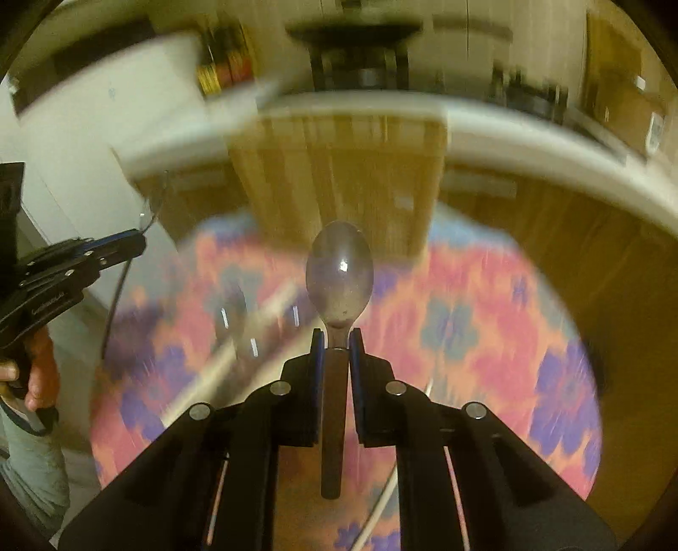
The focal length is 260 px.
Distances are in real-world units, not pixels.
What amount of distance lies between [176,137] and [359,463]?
0.529m

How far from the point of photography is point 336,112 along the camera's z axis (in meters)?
0.213

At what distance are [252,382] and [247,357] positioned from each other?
0.98 inches

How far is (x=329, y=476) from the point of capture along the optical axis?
0.094 m

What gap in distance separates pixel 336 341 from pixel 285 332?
0.388 feet

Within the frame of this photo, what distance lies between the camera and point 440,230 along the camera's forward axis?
0.290 m

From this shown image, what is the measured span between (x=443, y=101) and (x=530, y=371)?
375 millimetres

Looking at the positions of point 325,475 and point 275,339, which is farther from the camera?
point 275,339

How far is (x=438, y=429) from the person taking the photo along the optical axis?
0.193 feet

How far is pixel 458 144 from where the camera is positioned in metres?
0.277

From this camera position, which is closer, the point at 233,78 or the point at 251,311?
the point at 251,311

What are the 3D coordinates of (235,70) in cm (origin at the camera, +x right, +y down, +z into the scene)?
(-30.5, -61.7, 55.3)

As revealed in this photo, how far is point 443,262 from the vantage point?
26.2cm

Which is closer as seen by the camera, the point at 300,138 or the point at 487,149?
the point at 300,138

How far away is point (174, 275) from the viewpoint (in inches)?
11.42

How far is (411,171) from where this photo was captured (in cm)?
17.5

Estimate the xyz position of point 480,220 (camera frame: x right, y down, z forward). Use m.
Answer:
(0.237, -0.092, 0.379)
